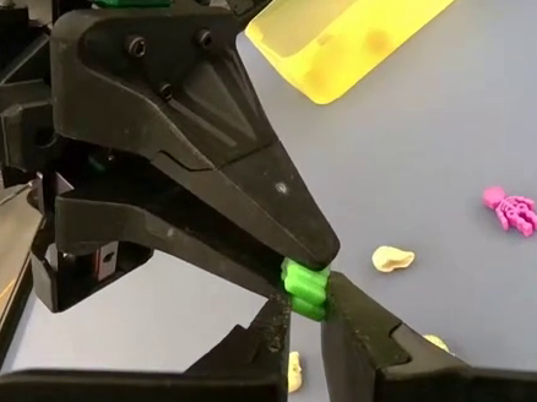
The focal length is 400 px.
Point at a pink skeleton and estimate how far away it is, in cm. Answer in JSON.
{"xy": [514, 207], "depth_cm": 22.0}
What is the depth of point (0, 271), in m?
2.765
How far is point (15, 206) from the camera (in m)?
3.312
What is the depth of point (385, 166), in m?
0.299
